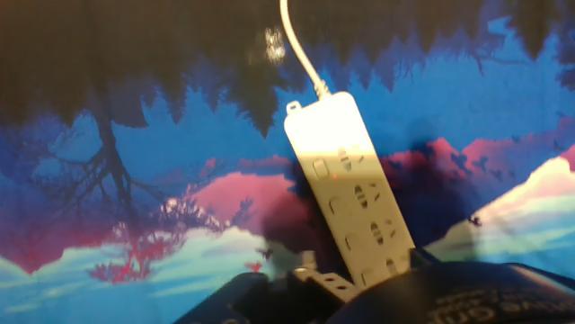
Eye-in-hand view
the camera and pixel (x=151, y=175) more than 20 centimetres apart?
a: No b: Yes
b
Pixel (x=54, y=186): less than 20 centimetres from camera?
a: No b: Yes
a
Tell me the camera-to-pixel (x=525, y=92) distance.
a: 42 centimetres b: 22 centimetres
a
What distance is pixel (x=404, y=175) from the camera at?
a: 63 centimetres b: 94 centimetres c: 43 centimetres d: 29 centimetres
c
